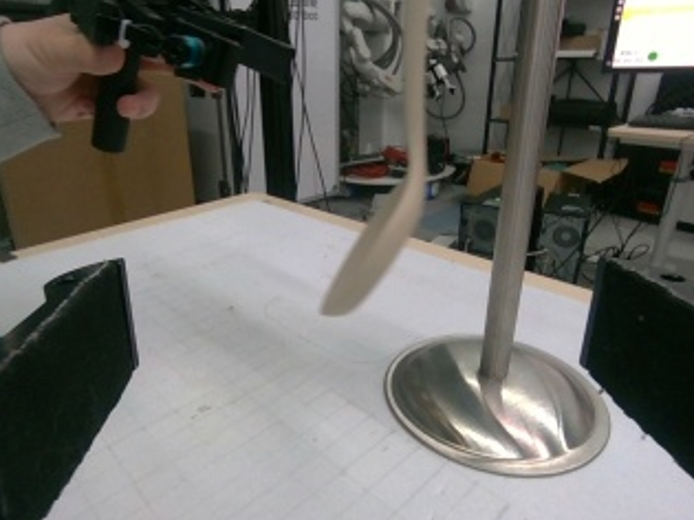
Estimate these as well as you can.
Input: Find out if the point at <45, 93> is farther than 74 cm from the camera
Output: no
